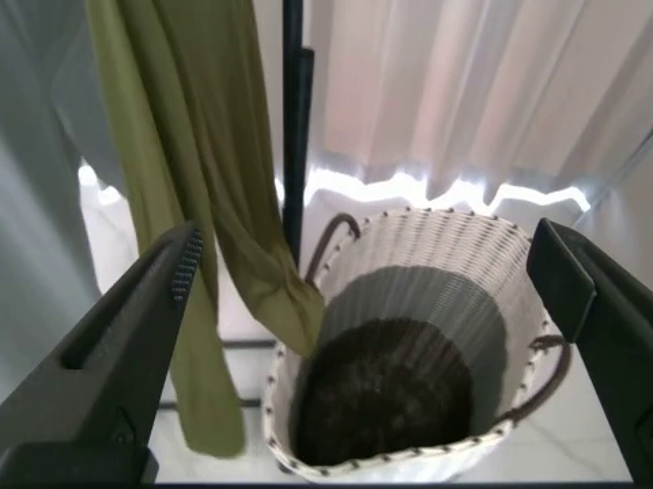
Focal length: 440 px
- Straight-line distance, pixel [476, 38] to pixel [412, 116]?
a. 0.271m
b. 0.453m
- a. 0.271m
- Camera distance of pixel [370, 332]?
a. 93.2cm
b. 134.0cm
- a. 93.2cm
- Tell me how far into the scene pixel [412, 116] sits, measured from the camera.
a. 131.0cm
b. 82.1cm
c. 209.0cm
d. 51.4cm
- a. 131.0cm
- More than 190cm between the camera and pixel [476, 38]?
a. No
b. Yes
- a. No
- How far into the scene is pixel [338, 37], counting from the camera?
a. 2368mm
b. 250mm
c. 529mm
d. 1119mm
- d. 1119mm
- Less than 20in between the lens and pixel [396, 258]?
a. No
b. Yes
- a. No
